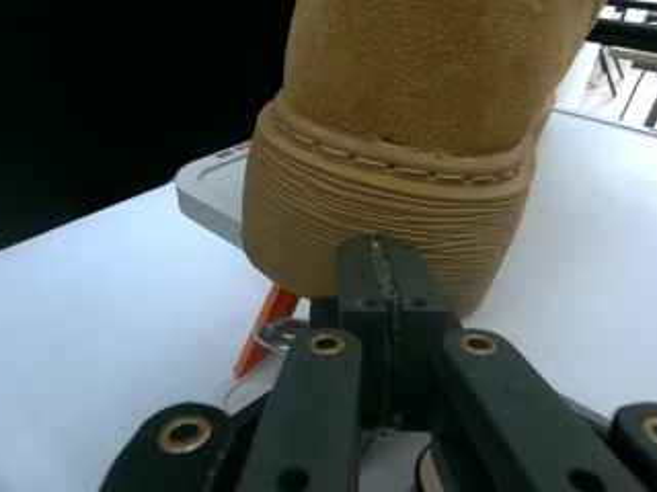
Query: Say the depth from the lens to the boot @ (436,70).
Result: 4.5 inches.
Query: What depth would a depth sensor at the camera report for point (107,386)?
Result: 11.9 inches.
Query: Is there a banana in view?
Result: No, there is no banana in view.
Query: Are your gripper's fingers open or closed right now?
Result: Closed
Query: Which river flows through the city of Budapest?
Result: The Danube
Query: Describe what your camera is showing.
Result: A dark gripper with brass-coloured fittings is in front of a tan suede boot with a ridged sole, with a white surface and some grey and orange items around it.
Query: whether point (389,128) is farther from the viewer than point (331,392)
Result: Yes.
